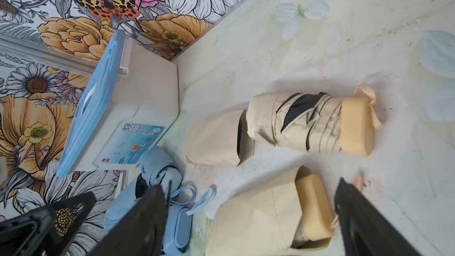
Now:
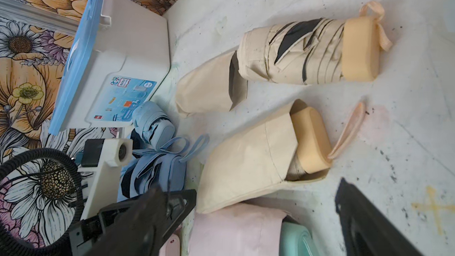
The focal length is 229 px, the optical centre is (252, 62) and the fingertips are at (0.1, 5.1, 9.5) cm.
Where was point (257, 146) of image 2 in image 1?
[265, 211]
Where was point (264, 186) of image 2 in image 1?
[271, 251]
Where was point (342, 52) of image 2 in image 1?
[341, 129]
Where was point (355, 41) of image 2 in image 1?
[351, 120]
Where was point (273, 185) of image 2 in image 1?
[279, 251]
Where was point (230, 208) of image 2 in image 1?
out of view
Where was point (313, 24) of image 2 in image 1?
[314, 100]
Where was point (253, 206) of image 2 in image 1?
out of view
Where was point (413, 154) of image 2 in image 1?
[405, 230]
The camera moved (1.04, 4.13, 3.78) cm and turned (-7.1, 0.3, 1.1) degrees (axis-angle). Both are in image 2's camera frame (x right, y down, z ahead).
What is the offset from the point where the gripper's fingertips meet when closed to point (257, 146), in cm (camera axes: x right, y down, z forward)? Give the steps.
Same point in image 1: (265, 211)
Lens distortion: small, but non-square pixels can throw off triangulation
Depth ~ 23.5 cm
Right of the camera ~ 0.6 cm
Down from the camera ~ 8.0 cm
Offset = (right, down, depth) - fingertips = (0.6, 8.0, 23.5) - (0.1, 5.1, 9.5) = (0.5, 2.9, 14.0) cm
Between the fingers? no
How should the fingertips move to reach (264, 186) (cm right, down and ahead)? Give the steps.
Same point in image 1: (271, 251)
Lens distortion: small, but non-square pixels can throw off triangulation
Depth ~ 22.9 cm
Right of the camera ~ 1.2 cm
Down from the camera ~ 11.5 cm
Offset = (right, down, depth) - fingertips = (1.2, 11.5, 22.9) - (0.1, 5.1, 9.5) = (1.1, 6.4, 13.4) cm
Between the fingers? no
